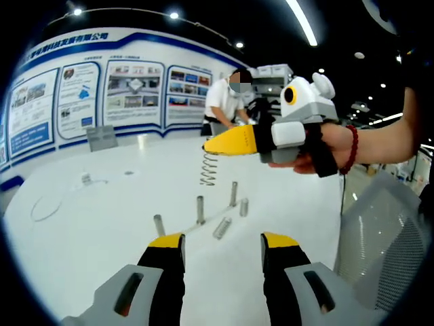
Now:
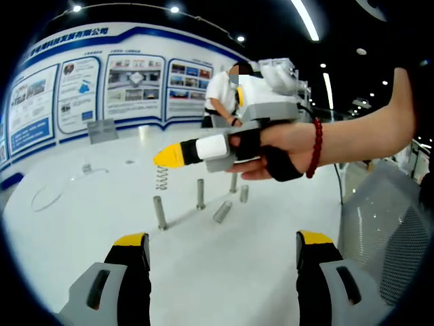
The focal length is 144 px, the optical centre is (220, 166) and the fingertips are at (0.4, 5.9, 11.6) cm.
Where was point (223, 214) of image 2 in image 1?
[223, 229]
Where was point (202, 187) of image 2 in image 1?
[202, 203]
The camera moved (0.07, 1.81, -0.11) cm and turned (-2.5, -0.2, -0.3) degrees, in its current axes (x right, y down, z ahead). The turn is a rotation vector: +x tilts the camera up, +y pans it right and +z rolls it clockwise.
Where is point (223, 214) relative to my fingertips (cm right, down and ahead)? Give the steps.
In image 1: (223, 229)
Lens distortion: small
Without the rotation = (223, 229) rotated by (2.5, 0.2, 0.3) degrees = (223, 222)
Disparity in y = 222 - 214 = 8 px, too small to triangulate
Depth ~ 23.8 cm
Right of the camera ~ 0.5 cm
Down from the camera ~ 8.1 cm
From the fingertips = (right, down, depth) - fingertips = (0.5, 8.1, 23.8) - (0.4, 5.9, 11.6) = (0.1, 2.2, 12.2) cm
Would closing now pinch that exact spot? no
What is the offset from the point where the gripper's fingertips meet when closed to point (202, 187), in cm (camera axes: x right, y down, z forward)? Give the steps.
In image 1: (202, 203)
Lens distortion: too large to triangulate
Depth ~ 24.1 cm
Right of the camera = (x - centre x) * depth / focal length = (202 - 220) * 24.1 / 144 = -3.0 cm
Down from the camera = (y - centre y) * depth / focal length = (187 - 166) * 24.1 / 144 = 3.5 cm
From the fingertips = (right, down, depth) - fingertips = (-3.0, 3.5, 24.1) - (0.4, 5.9, 11.6) = (-3.4, -2.4, 12.5) cm
Would closing now pinch that exact spot? no
